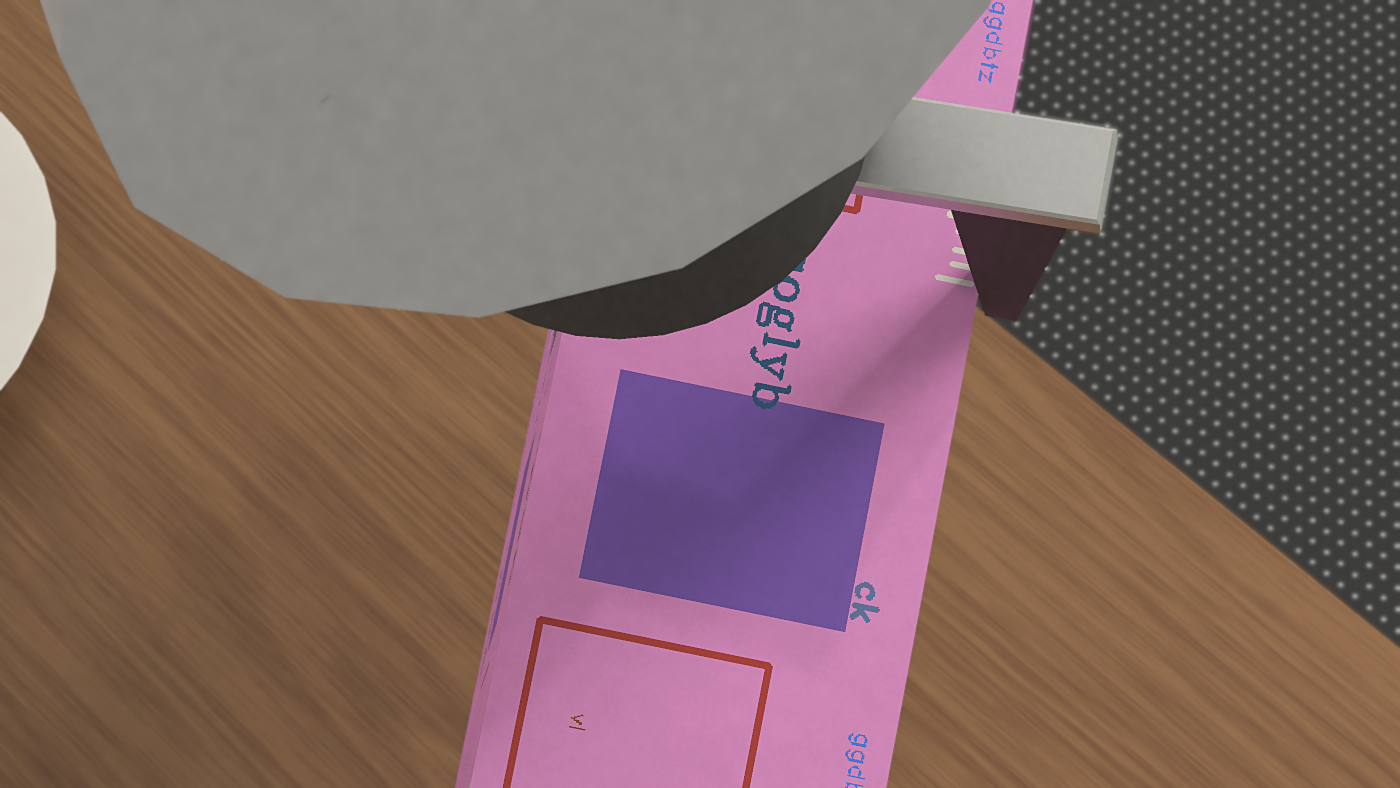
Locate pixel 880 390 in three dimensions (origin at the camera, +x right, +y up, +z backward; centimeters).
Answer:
(2.7, 0.1, -72.0)

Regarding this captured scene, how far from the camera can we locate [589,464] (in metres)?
0.71

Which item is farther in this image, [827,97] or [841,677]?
[841,677]

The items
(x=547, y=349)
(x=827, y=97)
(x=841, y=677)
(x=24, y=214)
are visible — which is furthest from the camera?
(x=24, y=214)

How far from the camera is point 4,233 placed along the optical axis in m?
1.08

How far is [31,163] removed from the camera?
1091 mm

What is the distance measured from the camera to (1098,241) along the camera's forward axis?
227.2cm

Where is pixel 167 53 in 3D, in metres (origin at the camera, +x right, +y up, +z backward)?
(-0.049, 0.031, -0.452)

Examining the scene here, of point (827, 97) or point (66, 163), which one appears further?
point (66, 163)

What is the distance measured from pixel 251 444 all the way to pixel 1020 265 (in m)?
0.38

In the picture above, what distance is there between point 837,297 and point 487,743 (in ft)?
0.28

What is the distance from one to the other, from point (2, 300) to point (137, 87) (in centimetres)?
61.8

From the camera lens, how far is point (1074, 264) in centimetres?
226.1

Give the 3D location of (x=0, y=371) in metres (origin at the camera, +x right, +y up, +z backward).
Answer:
(-0.150, 0.005, -1.047)

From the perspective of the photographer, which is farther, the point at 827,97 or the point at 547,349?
the point at 547,349

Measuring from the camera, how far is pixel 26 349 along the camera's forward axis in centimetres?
105.1

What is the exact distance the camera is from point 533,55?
0.47m

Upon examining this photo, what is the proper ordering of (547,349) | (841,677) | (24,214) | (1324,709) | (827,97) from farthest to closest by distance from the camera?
(24,214)
(1324,709)
(547,349)
(841,677)
(827,97)

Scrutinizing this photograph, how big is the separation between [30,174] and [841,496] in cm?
41.3

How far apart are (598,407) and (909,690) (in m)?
0.30

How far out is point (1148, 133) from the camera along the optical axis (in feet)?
7.62

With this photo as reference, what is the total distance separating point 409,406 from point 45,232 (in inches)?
3.60

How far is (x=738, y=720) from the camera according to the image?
71.0 cm
